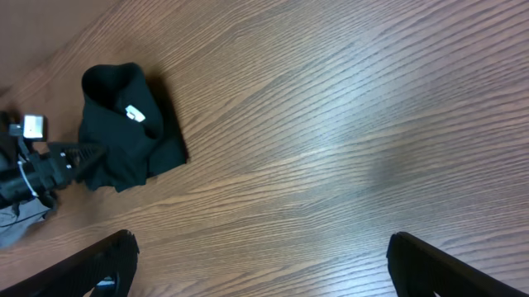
In this wrist-cam shot, is the black garment at [145, 148] on the left or the right side of the fingers?
=> Left, judging by the image.
In the approach direction, what's the distance between the fingertips and the black garment at [145, 148]?
=> That'd be 335 millimetres.
